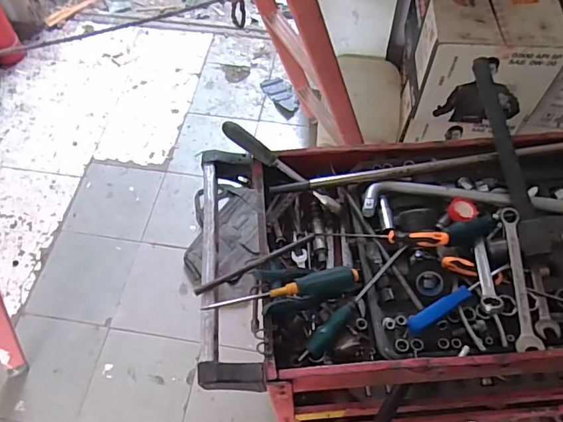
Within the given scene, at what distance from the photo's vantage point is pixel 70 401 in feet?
4.480

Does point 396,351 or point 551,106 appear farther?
point 551,106

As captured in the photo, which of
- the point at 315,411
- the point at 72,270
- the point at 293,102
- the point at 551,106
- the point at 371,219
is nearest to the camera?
the point at 371,219

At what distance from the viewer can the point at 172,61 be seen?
6.841ft

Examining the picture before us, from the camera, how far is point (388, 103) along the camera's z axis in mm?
1651

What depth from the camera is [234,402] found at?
1.344 m

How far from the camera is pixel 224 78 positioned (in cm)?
201.6

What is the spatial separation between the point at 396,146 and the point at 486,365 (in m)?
0.377

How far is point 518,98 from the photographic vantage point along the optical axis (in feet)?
4.463

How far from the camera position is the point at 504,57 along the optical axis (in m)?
1.241

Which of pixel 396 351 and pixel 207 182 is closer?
pixel 396 351

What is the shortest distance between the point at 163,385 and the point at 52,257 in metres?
0.621

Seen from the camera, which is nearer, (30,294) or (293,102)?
(30,294)

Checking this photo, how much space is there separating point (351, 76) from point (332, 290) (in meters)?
1.192

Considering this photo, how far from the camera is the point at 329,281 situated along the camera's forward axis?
2.209 feet

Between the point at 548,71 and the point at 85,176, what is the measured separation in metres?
1.582

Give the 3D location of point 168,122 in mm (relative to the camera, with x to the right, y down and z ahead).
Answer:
(-457, -358, 1883)

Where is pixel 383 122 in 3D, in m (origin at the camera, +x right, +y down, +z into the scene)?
(0.355, -0.310, 1.619)

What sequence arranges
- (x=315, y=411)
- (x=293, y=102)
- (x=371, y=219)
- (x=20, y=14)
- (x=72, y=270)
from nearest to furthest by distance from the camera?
(x=371, y=219)
(x=315, y=411)
(x=72, y=270)
(x=293, y=102)
(x=20, y=14)

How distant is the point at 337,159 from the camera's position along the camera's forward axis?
80.2 cm

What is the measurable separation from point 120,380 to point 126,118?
1.047 meters

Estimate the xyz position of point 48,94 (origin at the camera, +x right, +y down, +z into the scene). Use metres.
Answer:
(-1.009, -0.506, 2.008)

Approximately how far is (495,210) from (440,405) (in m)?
0.415
